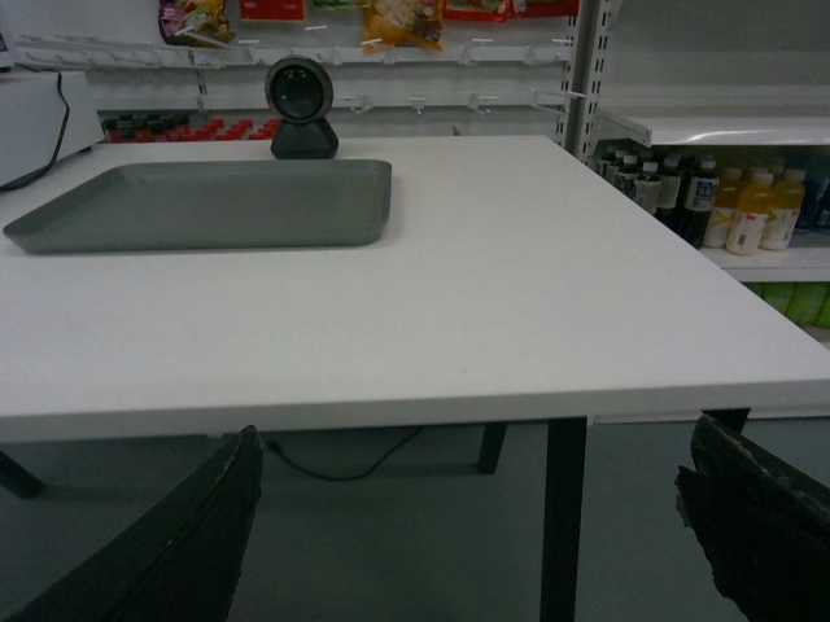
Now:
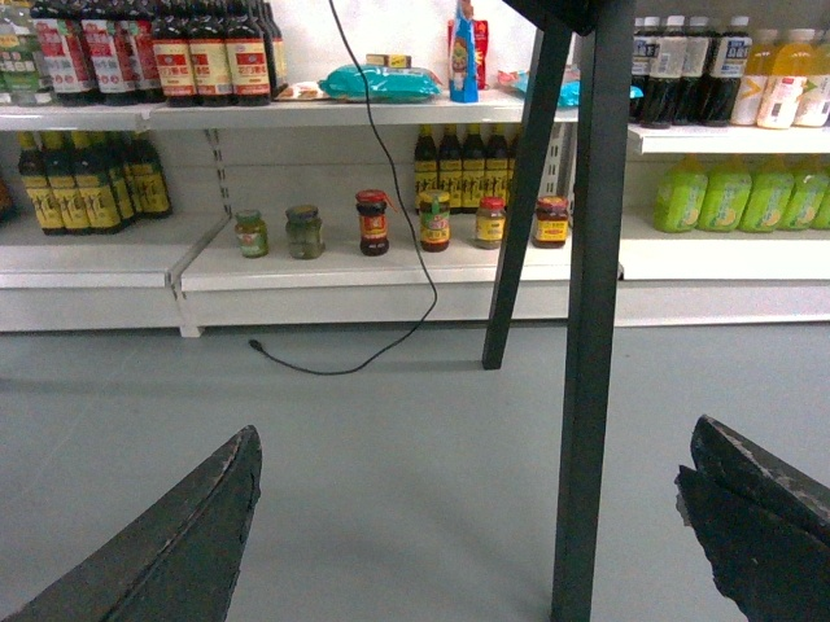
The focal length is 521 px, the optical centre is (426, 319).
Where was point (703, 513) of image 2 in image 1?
on the gripper
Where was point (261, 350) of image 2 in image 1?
[279, 452]
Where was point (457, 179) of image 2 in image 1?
hidden
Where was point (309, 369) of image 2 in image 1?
[323, 475]
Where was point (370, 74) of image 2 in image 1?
hidden
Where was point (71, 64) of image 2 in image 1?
hidden
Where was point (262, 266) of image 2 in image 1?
hidden
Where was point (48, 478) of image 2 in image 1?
hidden
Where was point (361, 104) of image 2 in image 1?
hidden
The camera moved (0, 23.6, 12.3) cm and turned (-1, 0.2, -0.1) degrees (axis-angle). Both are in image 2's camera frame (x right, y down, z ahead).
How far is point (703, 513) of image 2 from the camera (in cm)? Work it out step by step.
Match in image 1: it moves with the camera, so can't triangulate
Depth: about 9.4 cm
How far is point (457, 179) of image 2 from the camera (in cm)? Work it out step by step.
Match in image 1: hidden, so can't triangulate
Depth: about 136.1 cm
